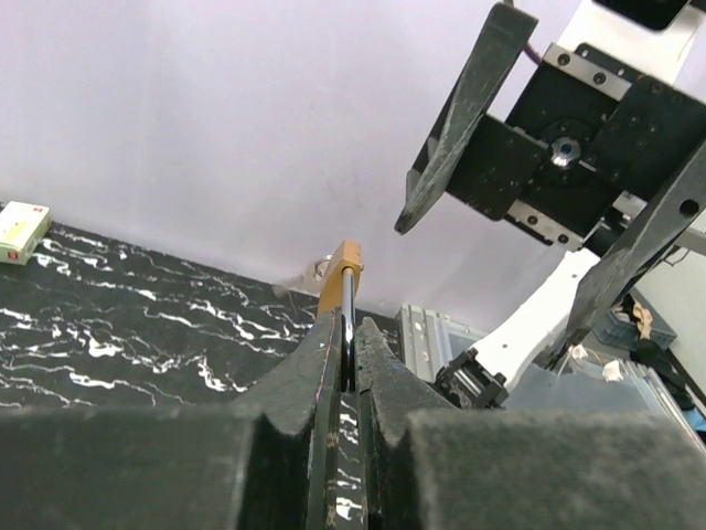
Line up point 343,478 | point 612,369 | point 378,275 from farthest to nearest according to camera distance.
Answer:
point 612,369
point 378,275
point 343,478

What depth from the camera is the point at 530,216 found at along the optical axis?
27.1 cm

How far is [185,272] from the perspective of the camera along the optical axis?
78.7 cm

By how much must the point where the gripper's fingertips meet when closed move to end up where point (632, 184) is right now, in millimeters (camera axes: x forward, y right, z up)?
(91, 144, 60)

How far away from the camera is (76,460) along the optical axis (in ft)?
0.104

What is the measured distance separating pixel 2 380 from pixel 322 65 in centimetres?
55.8

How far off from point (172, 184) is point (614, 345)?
99.57 inches

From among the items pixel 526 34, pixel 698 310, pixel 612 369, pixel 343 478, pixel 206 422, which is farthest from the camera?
pixel 698 310

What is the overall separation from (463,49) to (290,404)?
676 millimetres

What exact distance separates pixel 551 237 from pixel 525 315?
1.083 feet

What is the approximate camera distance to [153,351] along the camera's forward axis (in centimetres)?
63.3

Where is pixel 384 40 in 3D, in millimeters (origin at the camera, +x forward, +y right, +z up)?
(652, 43, 307)

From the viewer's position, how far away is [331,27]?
0.645m

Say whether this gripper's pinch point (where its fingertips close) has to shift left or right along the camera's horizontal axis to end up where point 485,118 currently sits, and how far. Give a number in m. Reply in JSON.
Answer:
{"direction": "right", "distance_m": 0.074}

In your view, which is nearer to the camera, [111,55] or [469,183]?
[469,183]

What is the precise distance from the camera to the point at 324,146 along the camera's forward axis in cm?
73.1

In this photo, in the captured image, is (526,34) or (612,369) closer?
(526,34)

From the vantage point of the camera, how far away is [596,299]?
0.199 meters

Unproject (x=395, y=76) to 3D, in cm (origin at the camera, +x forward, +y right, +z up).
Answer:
(67.6, 6.0, 26.6)

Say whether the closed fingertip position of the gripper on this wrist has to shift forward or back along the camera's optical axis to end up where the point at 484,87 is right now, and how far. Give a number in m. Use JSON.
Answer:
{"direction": "forward", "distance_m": 0.081}

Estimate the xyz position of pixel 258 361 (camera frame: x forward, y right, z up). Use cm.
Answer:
(67.7, -13.4, -13.7)

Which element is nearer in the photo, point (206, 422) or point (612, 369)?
point (206, 422)

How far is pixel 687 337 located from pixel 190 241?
2750 mm

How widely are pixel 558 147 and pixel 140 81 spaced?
2.081ft

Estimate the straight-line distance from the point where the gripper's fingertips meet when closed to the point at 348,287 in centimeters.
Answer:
1.9

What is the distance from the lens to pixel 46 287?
66.4cm

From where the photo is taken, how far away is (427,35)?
647 mm
